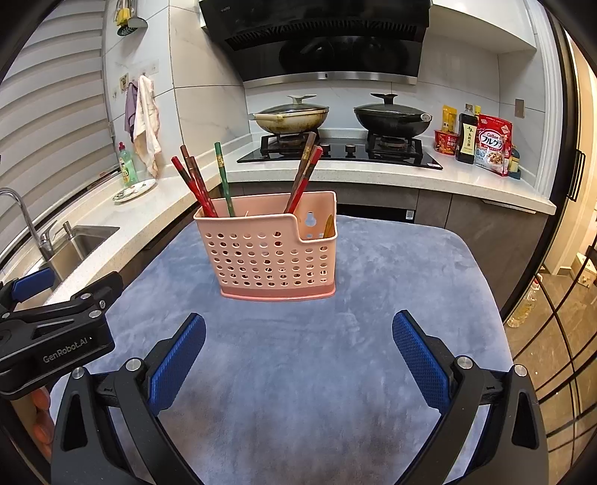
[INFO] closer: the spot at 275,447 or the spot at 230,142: spot at 275,447
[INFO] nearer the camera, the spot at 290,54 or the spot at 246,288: spot at 246,288
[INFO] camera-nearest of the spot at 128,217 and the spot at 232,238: spot at 232,238
